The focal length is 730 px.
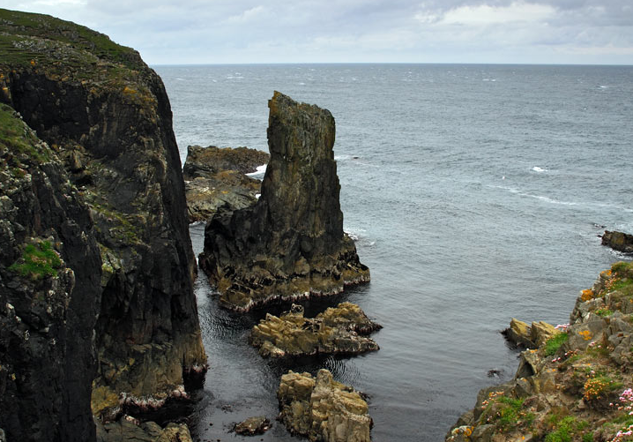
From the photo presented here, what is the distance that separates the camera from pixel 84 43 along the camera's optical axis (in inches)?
2157

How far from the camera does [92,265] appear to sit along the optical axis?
107 feet

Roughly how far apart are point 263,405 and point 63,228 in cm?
2148

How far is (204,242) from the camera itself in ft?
234

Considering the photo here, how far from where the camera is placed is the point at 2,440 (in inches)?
837

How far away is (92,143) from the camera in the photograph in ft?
159

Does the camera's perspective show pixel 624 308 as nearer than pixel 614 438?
No

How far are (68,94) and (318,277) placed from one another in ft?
101

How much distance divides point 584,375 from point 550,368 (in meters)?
2.31

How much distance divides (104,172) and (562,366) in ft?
106

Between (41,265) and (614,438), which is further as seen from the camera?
(41,265)

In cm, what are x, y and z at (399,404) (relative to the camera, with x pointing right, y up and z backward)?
(552, -1214, -4804)

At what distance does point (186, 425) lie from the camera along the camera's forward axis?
142 ft

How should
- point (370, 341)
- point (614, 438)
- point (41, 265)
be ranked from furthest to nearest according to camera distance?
point (370, 341) → point (41, 265) → point (614, 438)

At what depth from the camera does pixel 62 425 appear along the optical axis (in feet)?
91.1

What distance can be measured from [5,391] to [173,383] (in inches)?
1052

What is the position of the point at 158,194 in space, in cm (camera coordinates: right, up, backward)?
(-1029, 173, -4830)

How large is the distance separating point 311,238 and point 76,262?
41.0 m

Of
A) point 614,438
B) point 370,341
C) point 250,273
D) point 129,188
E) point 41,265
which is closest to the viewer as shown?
point 614,438

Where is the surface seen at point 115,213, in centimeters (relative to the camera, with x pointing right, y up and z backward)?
(-1258, 50, -4658)

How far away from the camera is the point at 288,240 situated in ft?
232

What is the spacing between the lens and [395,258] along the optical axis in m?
78.9

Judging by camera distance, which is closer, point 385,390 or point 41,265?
point 41,265
